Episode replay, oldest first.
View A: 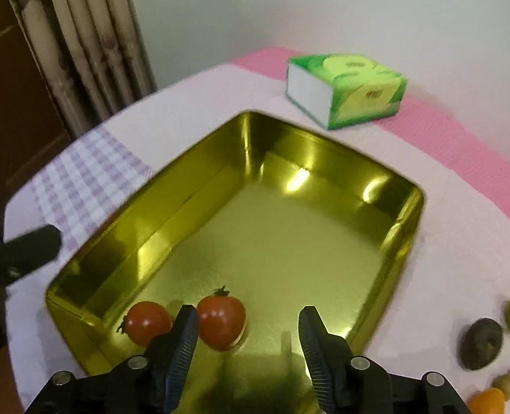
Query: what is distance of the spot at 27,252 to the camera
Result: Roughly 8.4 cm
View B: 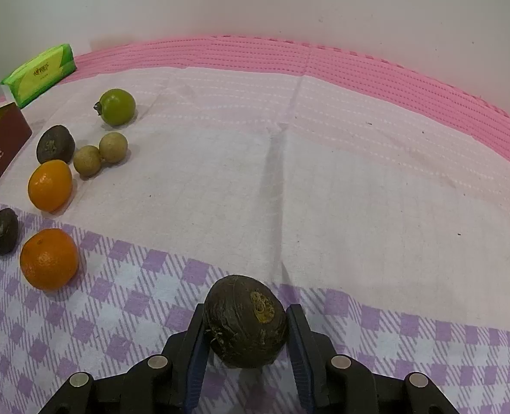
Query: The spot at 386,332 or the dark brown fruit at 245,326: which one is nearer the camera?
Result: The dark brown fruit at 245,326
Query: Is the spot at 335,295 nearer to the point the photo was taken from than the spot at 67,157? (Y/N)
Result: Y
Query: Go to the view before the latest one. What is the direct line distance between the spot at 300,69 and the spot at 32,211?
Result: Roughly 37.4 cm
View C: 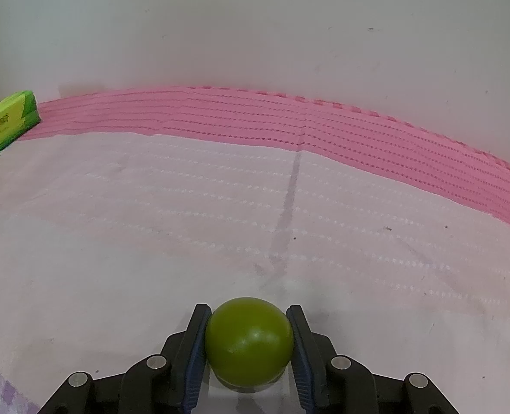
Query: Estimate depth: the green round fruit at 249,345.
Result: Roughly 8.3 cm
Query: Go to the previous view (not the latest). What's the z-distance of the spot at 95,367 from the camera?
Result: Roughly 10.0 cm
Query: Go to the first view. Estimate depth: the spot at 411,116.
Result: Roughly 33.2 cm
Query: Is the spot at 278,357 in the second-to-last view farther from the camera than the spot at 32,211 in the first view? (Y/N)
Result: N
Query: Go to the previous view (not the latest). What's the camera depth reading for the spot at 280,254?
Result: Roughly 14.3 cm
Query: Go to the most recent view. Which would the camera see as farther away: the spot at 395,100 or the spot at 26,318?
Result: The spot at 395,100
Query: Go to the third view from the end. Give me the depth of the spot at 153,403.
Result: Roughly 5.6 cm
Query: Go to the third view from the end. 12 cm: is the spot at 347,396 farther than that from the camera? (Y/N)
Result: N
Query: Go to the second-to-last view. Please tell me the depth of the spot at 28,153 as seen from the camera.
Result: Roughly 21.0 cm
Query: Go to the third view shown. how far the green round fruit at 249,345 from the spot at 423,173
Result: Roughly 25.1 cm
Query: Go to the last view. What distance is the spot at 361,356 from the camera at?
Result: Roughly 10.9 cm
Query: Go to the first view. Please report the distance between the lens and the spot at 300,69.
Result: Roughly 29.2 cm
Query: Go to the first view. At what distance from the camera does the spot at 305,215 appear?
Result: Roughly 21.8 cm
